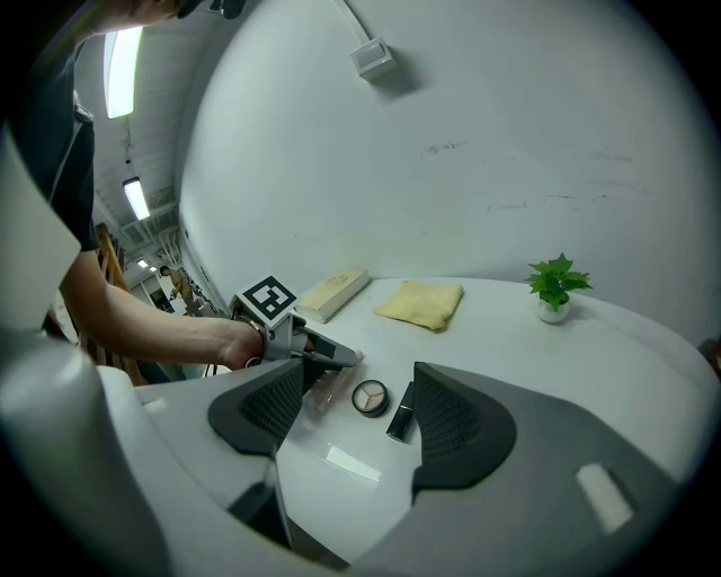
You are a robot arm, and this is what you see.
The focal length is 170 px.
<question>What's the z-distance of the compact at (368, 397) from the camera?
1. 0.099m 2. 0.048m 3. 0.422m 4. 0.205m</question>
<answer>4</answer>
<question>What's the z-distance of the spot at pixel (435, 344) from the camera?
1. 0.266m 2. 0.538m</question>
<answer>1</answer>
<question>What's the z-distance of the spot at pixel (321, 182) from the camera?
1. 0.484m 2. 0.278m</question>
<answer>1</answer>
<question>What's the z-distance of the spot at pixel (230, 275) from the camera?
1. 0.958m 2. 1.488m</question>
<answer>2</answer>
<question>What's the z-distance of the spot at pixel (254, 272) from the camera?
1. 0.496m 2. 1.077m 3. 5.081m 4. 2.339m</question>
<answer>2</answer>
<question>What's the z-distance of the spot at pixel (217, 234) from the camera?
1. 1.192m 2. 0.613m</question>
<answer>1</answer>
